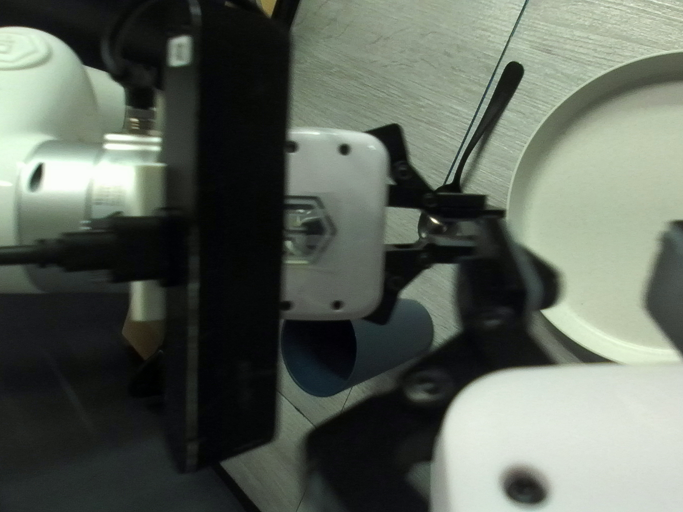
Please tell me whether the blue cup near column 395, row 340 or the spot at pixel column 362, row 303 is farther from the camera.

The blue cup near column 395, row 340.

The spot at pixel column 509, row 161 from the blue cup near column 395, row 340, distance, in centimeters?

Approx. 20.7 centimeters.

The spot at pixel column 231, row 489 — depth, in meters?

Approx. 0.766 meters.

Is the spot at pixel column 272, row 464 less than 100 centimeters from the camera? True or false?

True.

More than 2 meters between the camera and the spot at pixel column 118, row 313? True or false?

False.

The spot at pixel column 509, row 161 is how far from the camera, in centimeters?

Approx. 49.1 centimeters.

